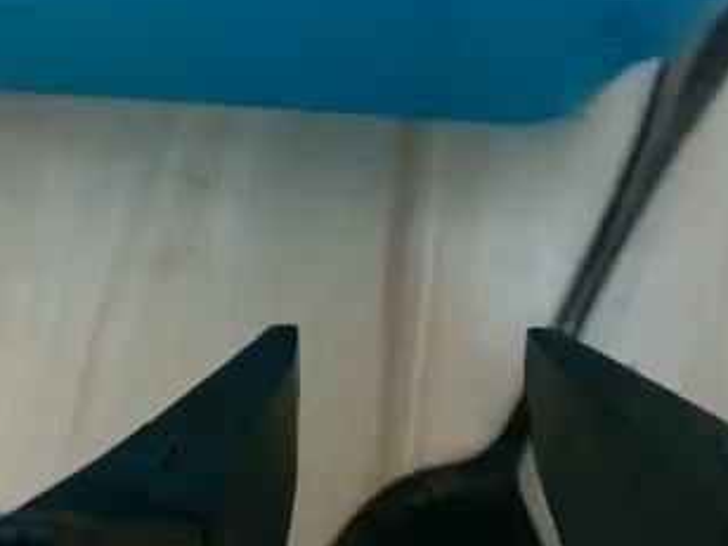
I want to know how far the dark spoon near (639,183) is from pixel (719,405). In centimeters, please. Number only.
4.2
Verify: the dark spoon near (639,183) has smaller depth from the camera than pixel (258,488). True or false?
False.
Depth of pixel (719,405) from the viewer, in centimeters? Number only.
13.8
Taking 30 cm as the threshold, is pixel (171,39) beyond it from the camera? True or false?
False.
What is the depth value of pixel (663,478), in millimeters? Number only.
70
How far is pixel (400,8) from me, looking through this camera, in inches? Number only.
3.4
